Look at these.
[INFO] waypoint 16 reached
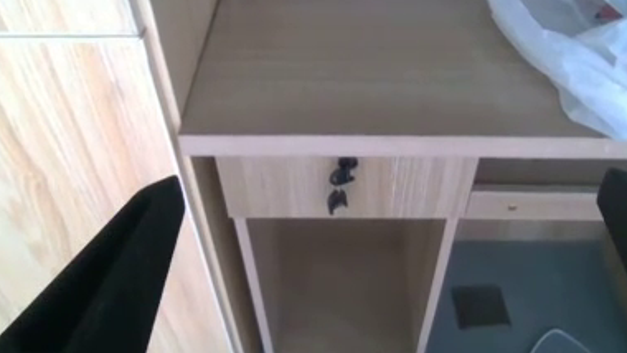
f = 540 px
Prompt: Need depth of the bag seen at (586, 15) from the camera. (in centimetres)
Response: 66.4 cm.

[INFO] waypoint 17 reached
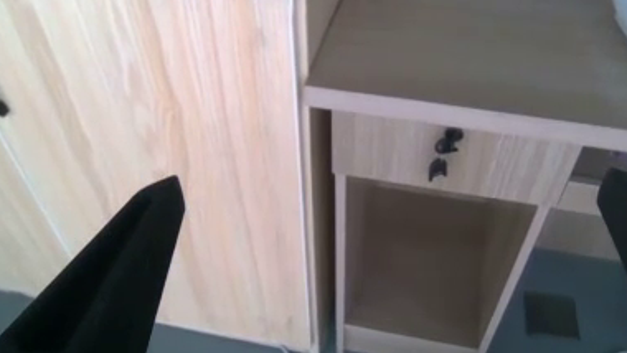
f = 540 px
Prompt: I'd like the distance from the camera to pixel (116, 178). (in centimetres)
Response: 79.0 cm.

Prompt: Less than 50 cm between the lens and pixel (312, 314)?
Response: No.

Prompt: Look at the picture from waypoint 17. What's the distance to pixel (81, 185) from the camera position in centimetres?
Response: 81.7 cm.

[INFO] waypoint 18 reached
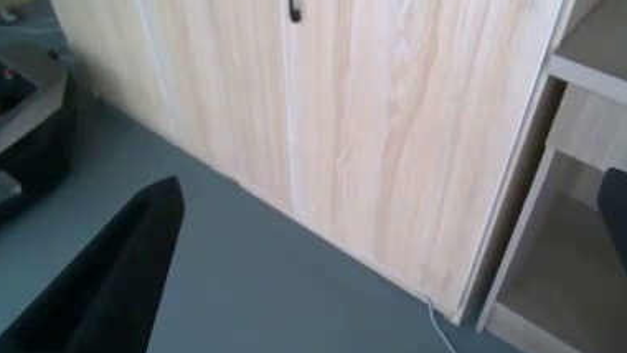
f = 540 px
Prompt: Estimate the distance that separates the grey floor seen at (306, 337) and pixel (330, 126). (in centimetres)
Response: 45.1 cm.

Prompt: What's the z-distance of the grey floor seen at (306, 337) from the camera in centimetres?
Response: 112.6 cm.

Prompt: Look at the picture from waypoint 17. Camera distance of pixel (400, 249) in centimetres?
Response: 111.7 cm.

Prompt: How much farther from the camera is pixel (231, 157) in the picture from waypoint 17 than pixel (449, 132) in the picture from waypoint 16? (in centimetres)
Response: 15.3 cm.

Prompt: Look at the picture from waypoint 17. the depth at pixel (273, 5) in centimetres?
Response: 55.8 cm.

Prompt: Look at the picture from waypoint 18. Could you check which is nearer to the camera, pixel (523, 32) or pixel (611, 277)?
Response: Pixel (523, 32).

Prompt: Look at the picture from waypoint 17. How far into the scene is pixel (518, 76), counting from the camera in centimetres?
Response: 62.6 cm.

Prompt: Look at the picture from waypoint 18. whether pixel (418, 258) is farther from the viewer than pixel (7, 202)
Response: No.

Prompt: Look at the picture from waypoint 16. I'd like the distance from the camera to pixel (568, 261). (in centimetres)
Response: 121.7 cm.

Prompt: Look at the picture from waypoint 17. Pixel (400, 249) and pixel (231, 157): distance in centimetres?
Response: 52.6 cm.

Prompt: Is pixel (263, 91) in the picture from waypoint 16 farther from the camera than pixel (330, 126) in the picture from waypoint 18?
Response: No.

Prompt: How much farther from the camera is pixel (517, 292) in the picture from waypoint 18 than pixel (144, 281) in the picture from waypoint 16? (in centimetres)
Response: 95.9 cm.

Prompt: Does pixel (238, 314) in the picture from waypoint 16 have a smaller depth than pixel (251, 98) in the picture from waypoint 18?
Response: Yes.

